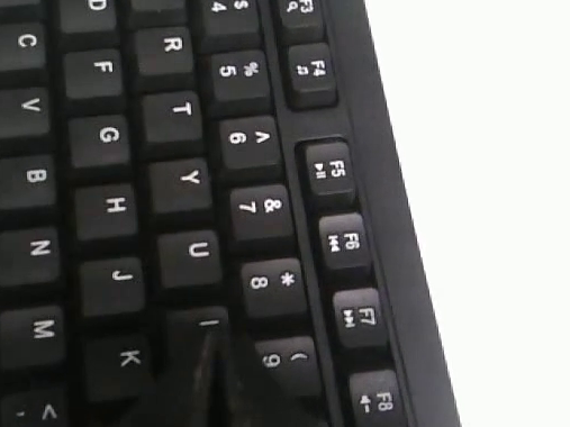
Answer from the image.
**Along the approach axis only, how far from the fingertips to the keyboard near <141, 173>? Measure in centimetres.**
4

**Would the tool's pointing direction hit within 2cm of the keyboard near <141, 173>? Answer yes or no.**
No

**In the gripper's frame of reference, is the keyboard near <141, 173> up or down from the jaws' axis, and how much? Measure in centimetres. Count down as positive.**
-4

